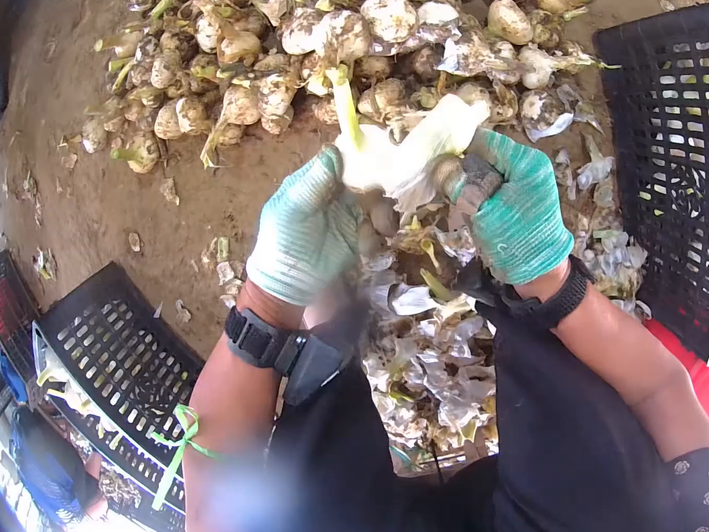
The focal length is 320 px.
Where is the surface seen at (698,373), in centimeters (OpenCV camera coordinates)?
(45.1, 16.5, 22.4)

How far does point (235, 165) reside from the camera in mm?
393

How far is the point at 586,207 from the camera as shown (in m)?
0.360

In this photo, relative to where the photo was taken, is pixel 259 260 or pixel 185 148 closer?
pixel 259 260

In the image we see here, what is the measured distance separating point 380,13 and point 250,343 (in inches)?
10.96

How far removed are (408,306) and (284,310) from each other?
0.666 ft

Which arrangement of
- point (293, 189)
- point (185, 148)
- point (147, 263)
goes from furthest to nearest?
1. point (147, 263)
2. point (185, 148)
3. point (293, 189)

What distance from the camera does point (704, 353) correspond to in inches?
8.06

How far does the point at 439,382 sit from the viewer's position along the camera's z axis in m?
0.391

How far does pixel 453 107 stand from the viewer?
141mm

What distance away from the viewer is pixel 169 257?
0.459 meters

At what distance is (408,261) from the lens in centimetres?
42.2

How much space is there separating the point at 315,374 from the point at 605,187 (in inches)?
17.08

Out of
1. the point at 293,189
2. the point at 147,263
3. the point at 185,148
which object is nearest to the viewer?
the point at 293,189

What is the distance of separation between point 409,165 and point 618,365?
20.8cm

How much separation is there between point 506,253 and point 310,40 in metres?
0.243

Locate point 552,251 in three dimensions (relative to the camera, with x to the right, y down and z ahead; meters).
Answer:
(0.110, -0.008, 0.155)

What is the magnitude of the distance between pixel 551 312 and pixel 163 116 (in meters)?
0.447

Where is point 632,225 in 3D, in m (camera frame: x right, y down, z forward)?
(0.404, -0.057, 0.338)

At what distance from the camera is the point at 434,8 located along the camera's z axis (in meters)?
0.220

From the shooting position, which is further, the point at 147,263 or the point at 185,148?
the point at 147,263

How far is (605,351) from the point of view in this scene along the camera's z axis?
0.169 meters
